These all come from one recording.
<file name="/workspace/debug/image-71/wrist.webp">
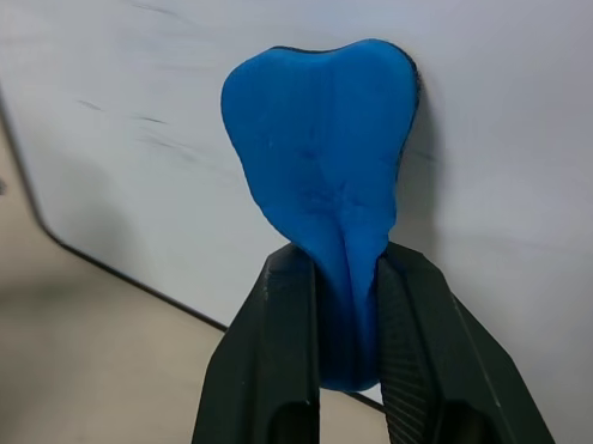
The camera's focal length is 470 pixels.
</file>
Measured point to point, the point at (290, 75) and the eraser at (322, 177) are 20mm apart.
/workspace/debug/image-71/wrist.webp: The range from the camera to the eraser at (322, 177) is 91mm.
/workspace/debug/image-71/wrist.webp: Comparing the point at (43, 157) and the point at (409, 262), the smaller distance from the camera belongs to the point at (409, 262).
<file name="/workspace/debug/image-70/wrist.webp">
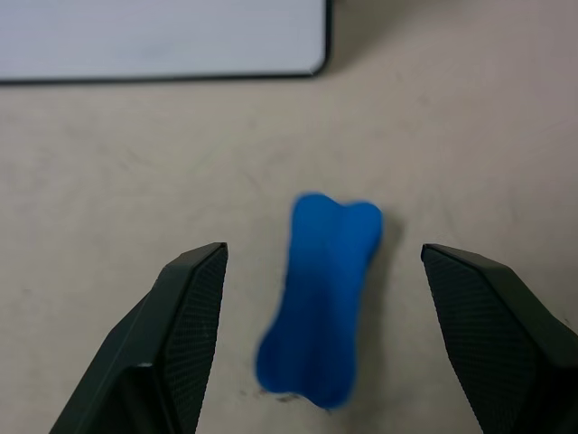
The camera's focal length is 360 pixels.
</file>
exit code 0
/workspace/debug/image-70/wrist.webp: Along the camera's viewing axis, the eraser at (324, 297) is 128mm out.
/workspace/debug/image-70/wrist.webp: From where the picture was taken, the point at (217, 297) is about 91mm away.
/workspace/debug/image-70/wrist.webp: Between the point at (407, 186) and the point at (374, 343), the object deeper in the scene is the point at (407, 186).
